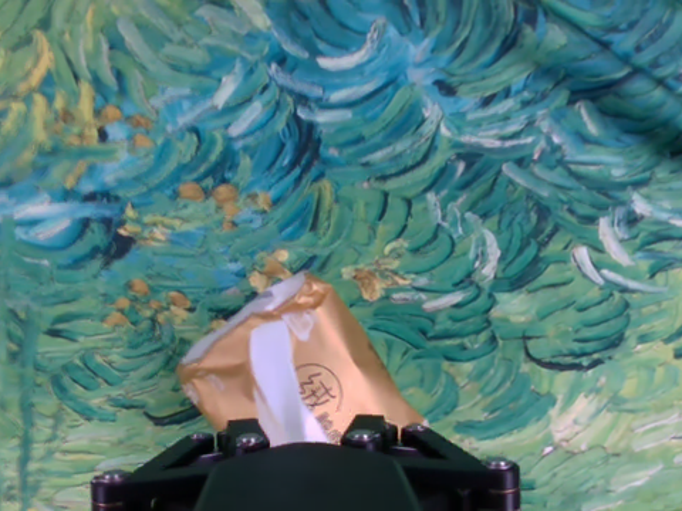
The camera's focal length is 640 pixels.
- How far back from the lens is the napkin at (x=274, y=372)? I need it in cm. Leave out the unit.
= 31.1
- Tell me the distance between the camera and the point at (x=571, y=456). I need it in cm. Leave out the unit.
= 40.1
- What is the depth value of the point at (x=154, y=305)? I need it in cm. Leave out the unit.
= 37.9
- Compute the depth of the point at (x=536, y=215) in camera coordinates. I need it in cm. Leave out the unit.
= 40.5
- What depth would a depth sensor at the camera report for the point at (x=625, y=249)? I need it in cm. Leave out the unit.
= 41.1
